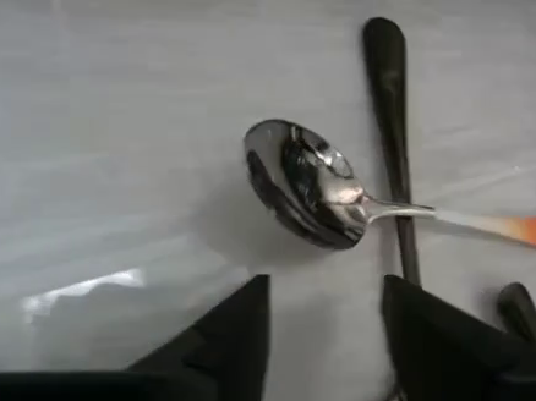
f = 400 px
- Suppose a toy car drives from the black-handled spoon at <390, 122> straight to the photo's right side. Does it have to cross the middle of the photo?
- no
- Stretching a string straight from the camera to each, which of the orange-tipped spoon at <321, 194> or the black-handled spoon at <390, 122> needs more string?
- the black-handled spoon
